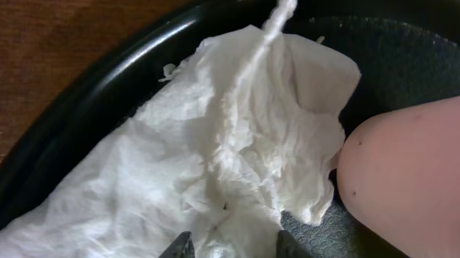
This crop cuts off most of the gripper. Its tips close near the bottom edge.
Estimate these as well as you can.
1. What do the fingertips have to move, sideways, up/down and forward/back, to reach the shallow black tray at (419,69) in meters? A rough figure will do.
0.10 m right, 0.05 m up and 0.08 m forward
